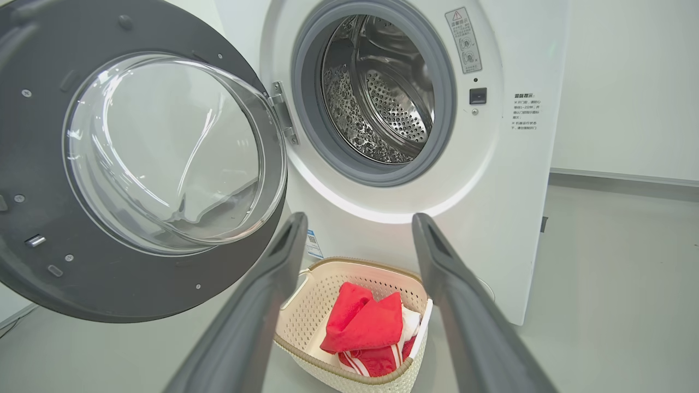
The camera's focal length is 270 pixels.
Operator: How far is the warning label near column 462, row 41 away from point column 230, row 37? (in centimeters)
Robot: 42.4
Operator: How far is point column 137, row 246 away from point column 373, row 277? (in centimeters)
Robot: 40.5
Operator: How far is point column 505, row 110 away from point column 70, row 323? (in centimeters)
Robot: 129.4
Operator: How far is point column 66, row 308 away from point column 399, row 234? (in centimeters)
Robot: 48.6
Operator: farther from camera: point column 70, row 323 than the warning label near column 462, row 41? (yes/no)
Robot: Yes.
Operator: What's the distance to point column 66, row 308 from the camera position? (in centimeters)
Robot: 26.6
